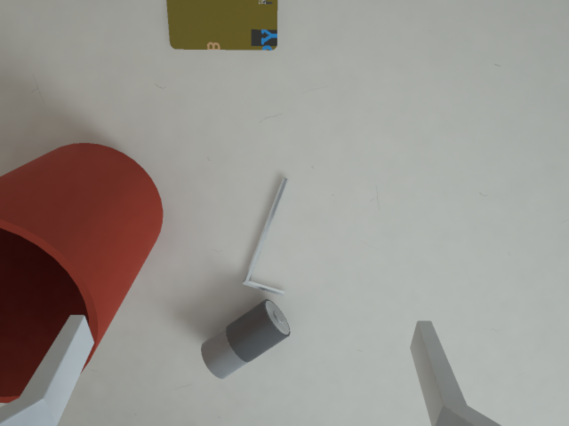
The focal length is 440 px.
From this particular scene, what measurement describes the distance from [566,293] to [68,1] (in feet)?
1.093

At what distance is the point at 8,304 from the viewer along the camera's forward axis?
20.8 centimetres

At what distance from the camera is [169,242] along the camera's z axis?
0.261 metres

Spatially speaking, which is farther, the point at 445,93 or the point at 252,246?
the point at 252,246

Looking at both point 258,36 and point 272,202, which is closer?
point 258,36

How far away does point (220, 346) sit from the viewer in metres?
0.263

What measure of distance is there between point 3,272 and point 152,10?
0.486 ft

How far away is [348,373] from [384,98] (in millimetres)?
183

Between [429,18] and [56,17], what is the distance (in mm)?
185

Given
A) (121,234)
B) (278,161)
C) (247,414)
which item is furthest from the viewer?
(247,414)

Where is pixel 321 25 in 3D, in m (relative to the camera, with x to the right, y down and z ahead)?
(0.019, -0.094, 0.222)

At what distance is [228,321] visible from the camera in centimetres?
28.2

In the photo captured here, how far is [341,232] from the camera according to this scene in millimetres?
263

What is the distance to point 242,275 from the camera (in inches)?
10.66

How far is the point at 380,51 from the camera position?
22.7cm

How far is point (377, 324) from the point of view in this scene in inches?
11.32

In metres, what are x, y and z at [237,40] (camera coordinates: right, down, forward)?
(-0.023, -0.087, 0.222)
